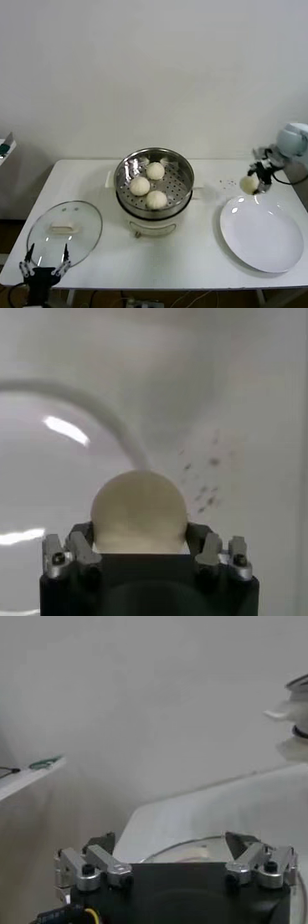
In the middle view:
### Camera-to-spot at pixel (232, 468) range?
~41.2 centimetres

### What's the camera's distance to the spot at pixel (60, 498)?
~34.1 centimetres

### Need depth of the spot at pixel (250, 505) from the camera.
~42.1 centimetres

